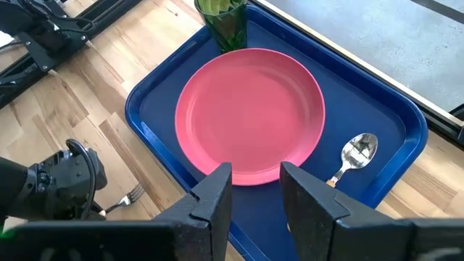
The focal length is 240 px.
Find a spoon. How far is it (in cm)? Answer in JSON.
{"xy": [354, 151], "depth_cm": 36.4}
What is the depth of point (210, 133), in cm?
42.2
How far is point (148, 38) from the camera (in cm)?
54.8
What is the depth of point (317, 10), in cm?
158.4
